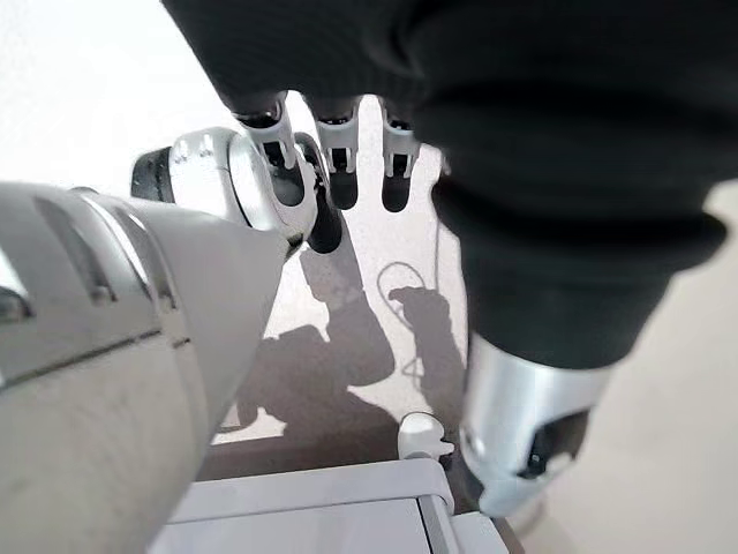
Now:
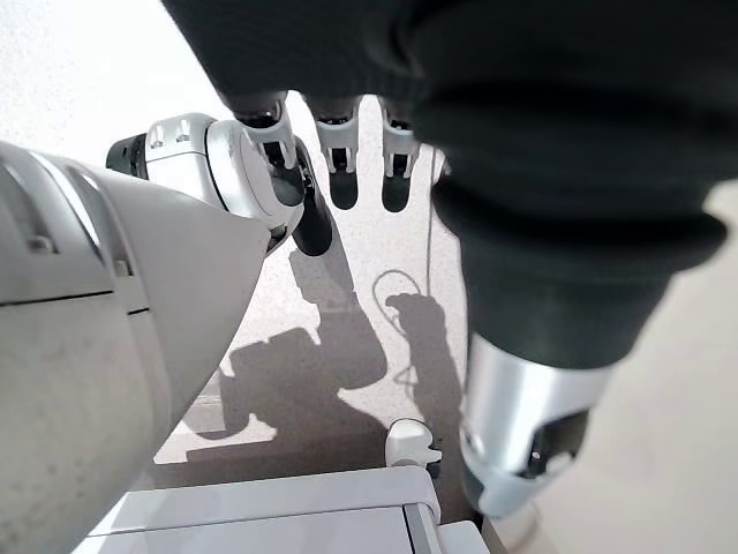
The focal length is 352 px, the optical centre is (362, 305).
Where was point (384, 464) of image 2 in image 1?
[397, 457]
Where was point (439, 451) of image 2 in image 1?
[451, 444]
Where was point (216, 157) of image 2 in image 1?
[238, 172]
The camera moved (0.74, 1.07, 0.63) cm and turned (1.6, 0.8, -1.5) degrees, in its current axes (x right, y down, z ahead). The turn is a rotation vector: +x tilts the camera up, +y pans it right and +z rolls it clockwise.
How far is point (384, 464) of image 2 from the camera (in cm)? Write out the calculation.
Match in image 1: (397, 457)
Lens distortion: small
With the camera's turn undone = (397, 457) rotated by (-1.6, -0.8, 1.5) degrees = (388, 469)
Disparity in y = 469 - 464 = 5 px, too small to triangulate
Depth by eye ≈ 71.4 cm
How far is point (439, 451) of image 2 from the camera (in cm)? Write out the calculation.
Match in image 1: (451, 444)
Lens distortion: small
With the camera's turn undone = (451, 444) rotated by (-1.6, -0.8, 1.5) degrees = (443, 457)
Disparity in y = 457 - 451 = 6 px, too small to triangulate
Depth by eye ≈ 70.9 cm
